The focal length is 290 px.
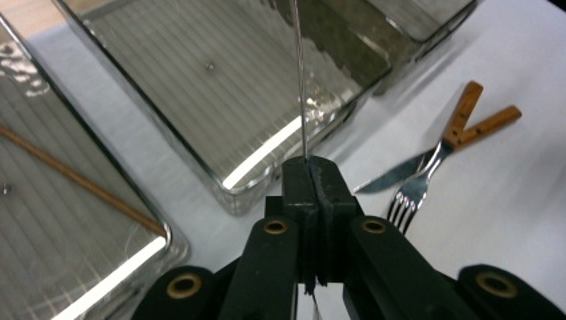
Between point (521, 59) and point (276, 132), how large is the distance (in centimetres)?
31.3

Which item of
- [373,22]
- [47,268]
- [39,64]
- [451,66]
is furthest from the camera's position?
[451,66]

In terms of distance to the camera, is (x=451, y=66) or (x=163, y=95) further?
(x=451, y=66)

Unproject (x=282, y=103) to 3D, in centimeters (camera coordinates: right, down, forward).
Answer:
(-0.1, -5.4, 27.4)

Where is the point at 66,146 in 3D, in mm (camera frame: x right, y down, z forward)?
(-176, -12, 233)

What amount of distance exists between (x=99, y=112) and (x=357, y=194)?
0.766 feet

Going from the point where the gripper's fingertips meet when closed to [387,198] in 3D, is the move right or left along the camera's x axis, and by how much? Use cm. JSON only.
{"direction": "right", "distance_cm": 8.2}

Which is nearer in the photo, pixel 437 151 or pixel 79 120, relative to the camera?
pixel 79 120

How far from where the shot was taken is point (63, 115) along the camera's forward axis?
243 millimetres

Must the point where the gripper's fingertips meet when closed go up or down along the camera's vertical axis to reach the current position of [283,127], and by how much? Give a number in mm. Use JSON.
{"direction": "up", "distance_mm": 38}

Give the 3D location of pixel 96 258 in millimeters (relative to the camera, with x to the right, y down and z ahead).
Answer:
(-133, 70, 205)

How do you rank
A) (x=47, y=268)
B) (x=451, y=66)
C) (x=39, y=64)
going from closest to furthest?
(x=47, y=268)
(x=39, y=64)
(x=451, y=66)

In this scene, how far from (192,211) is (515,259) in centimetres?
27.5

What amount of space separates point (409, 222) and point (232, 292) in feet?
0.75

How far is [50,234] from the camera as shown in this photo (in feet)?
0.68

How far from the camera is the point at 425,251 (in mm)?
240

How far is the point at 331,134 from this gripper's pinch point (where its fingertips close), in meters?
0.14

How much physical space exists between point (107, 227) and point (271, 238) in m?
0.20

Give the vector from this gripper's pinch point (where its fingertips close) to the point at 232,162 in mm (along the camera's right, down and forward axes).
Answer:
(-52, -6, 133)

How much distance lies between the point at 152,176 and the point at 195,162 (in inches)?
3.02

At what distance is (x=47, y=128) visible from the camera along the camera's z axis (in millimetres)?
237

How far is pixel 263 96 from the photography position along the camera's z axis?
27.4 cm

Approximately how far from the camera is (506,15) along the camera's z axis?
0.37 meters

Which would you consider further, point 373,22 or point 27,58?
point 27,58

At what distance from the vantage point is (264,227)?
0.230 ft

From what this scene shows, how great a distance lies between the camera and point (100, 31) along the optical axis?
0.919 ft

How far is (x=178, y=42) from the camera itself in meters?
0.29
